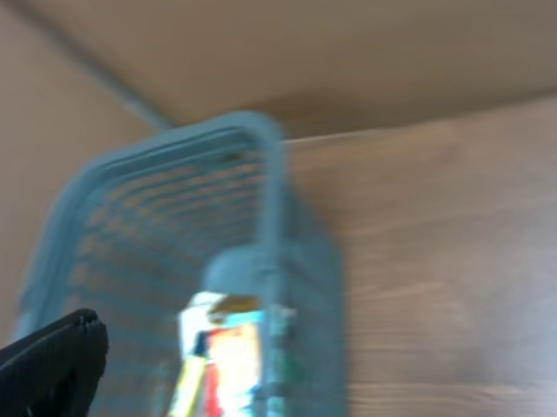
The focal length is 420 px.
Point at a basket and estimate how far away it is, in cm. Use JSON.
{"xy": [179, 220], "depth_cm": 57.3}
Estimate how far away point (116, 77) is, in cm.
69.4
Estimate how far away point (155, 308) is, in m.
0.555
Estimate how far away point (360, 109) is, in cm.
69.6
